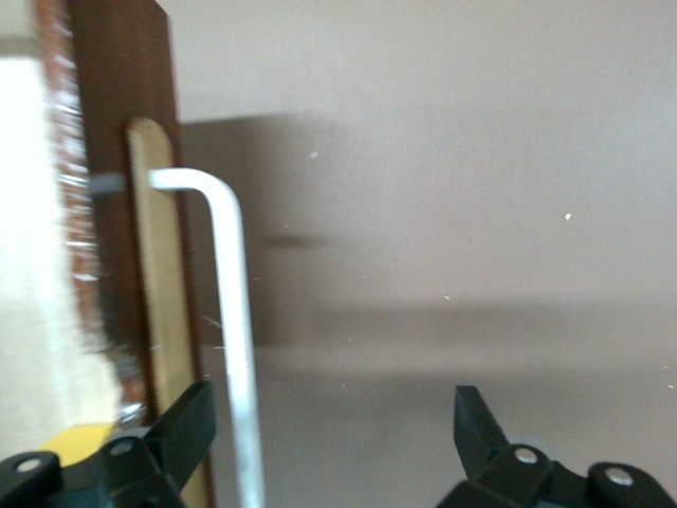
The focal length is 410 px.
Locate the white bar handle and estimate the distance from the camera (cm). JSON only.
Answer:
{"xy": [234, 319], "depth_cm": 17.1}

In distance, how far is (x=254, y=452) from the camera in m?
0.176

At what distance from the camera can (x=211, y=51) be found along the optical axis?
0.300 metres

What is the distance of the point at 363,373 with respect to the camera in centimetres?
31.3

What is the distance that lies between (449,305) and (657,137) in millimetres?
182

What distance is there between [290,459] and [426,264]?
0.189 metres

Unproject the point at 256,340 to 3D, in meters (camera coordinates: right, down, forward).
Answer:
(-0.066, 0.063, 0.317)

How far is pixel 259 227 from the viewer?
30.8cm

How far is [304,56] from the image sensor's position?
0.967 feet

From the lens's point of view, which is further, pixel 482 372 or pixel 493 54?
pixel 482 372

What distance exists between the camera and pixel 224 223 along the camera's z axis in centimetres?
16.3

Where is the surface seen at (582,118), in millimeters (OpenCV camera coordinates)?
(166, -97, 281)

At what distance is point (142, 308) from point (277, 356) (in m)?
0.177

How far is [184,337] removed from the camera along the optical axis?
174 millimetres

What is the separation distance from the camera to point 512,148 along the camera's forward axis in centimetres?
28.7

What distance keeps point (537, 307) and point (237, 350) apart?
0.224 m
